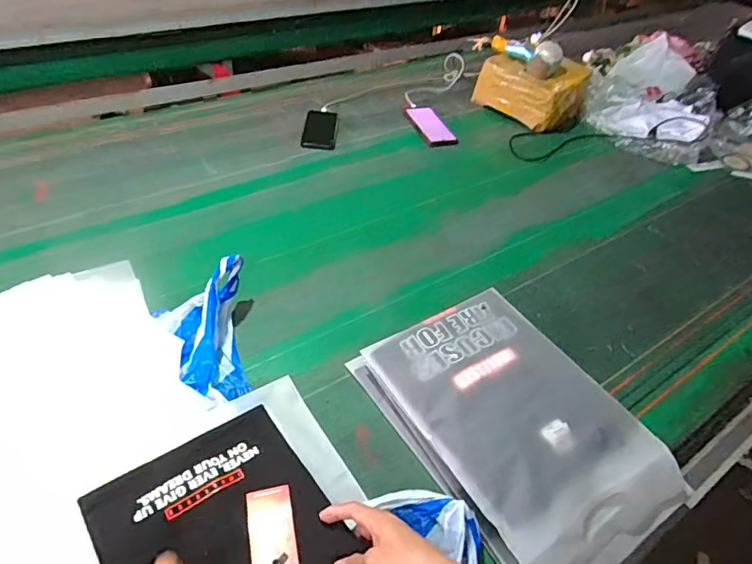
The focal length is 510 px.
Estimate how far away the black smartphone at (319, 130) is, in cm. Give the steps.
Edge pixels: (319, 110), (319, 149)
Physical span parallel to the image plane ~ 9.4 cm
Span in the image = 149 - 110 = 39 px
Depth = focal length * physical span / span in the image = 510 * 9.4 / 39 = 122.9 cm
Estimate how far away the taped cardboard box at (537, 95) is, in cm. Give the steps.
Edge pixels: (472, 93), (586, 93)
Physical span parallel to the image plane ~ 29.9 cm
Span in the image = 586 - 472 = 114 px
Depth = focal length * physical span / span in the image = 510 * 29.9 / 114 = 133.8 cm
